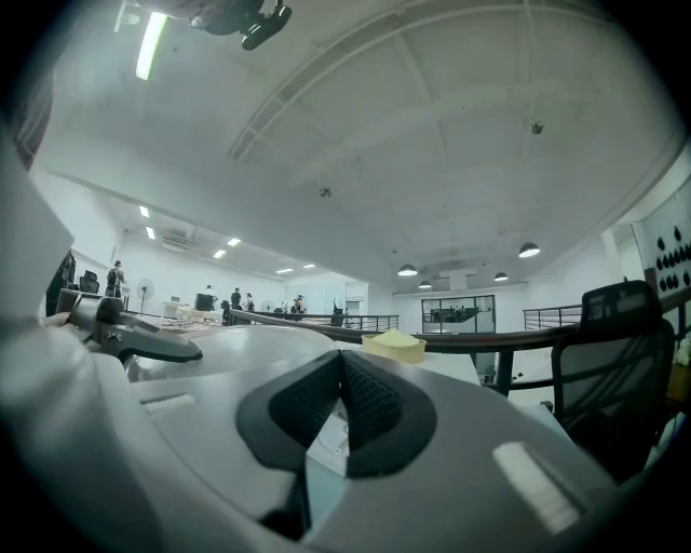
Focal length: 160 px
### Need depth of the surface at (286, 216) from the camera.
Approximately 10.0 ft.

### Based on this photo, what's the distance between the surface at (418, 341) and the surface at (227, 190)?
Approximately 10.6 ft.

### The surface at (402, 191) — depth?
Approximately 9.8 ft.

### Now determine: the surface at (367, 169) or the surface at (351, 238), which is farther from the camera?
The surface at (351, 238).

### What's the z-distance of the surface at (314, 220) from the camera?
Approximately 11.4 ft.

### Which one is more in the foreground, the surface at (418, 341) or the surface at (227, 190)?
The surface at (418, 341).

